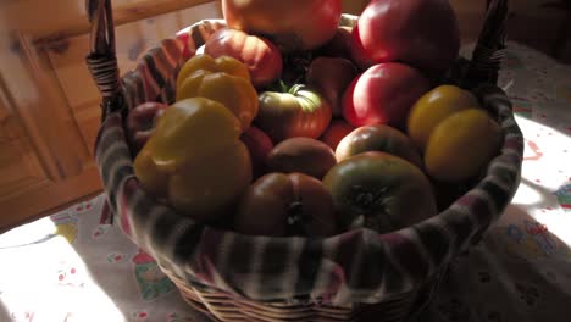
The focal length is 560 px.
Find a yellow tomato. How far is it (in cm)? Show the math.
Position in the image: (223, 93)
Opposite edges: (184, 79), (258, 106)
Apparent size = sqrt((258 - 184)^2 + (106 - 79)^2) = 79 px
Real size: about 7.2 cm
Depth = focal length * real size / apparent size = 560 * 7.2 / 79 = 51.0 cm
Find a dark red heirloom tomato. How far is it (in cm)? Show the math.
Position in the image: (287, 207)
Opposite edges: (239, 207), (333, 207)
Apparent size = 333 - 239 = 94 px
Real size: about 7.3 cm
Depth = focal length * real size / apparent size = 560 * 7.3 / 94 = 43.5 cm
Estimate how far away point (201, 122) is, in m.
0.440
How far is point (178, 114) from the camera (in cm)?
44.8
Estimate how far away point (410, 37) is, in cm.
58.3
